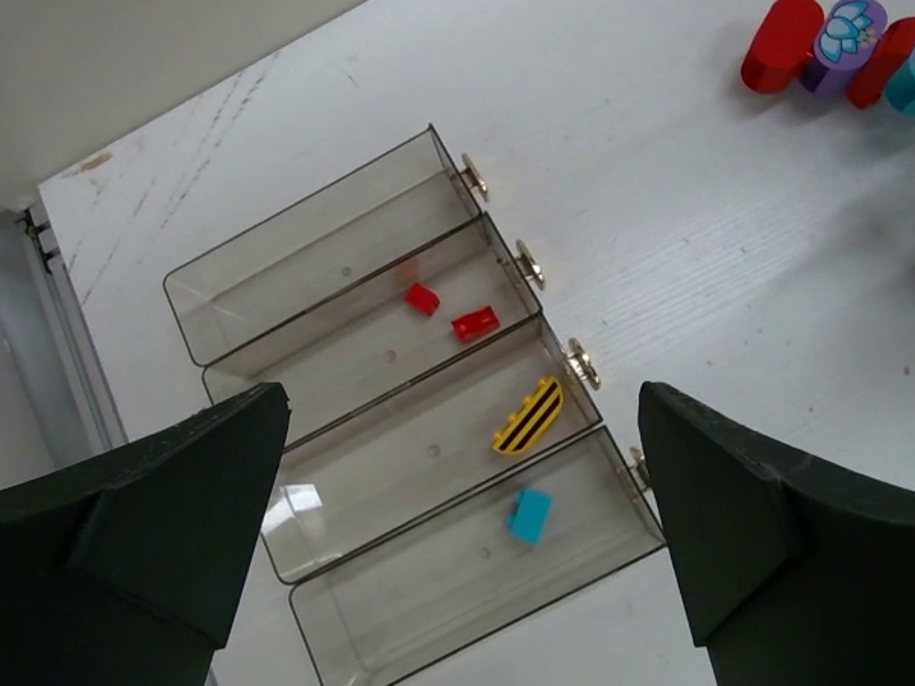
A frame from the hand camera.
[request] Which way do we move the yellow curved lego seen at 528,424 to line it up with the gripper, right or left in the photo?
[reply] left
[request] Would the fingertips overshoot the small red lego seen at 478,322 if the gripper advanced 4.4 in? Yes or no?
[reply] no
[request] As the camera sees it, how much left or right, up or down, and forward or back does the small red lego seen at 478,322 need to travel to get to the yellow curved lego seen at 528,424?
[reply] right by 1.3 in / down by 2.7 in / back by 1.6 in
